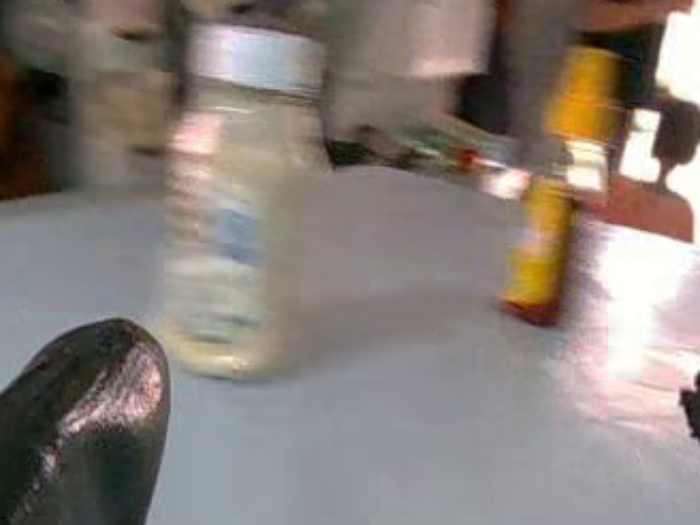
The breadth of the jar is about 53mm.
The longest measurement of the jar is around 140mm.
